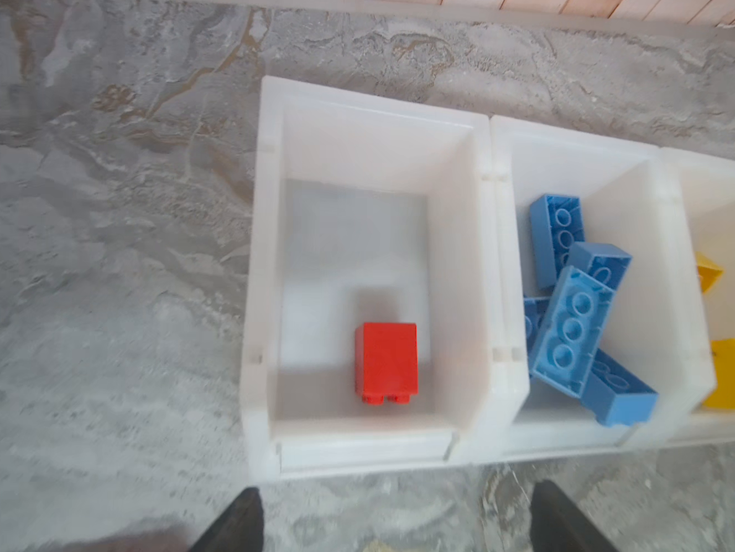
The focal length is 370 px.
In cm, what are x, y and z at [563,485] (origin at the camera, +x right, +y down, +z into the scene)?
(13.9, 13.8, 24.6)

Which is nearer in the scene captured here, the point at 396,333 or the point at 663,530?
the point at 396,333

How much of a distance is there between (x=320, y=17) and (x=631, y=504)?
1.353 ft

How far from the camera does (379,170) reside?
0.243 m

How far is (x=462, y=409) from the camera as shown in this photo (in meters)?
0.197

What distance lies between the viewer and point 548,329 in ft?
0.662

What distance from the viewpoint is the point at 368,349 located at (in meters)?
0.209

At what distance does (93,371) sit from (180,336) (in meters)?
0.045

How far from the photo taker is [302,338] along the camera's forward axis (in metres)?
0.236

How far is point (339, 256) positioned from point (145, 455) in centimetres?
15.1

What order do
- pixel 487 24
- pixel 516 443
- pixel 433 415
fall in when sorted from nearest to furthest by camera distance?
pixel 516 443 < pixel 433 415 < pixel 487 24

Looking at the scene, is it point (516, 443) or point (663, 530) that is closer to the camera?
point (516, 443)

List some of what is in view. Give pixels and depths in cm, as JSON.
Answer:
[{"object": "containers", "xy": [371, 103], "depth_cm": 19.5}]

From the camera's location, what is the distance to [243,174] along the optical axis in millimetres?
257

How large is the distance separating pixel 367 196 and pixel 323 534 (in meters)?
0.201

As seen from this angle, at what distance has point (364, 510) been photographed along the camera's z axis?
22.1 centimetres

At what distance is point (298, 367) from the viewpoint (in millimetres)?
231

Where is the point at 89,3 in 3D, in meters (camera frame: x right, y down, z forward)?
(-0.178, -0.164, 0.266)
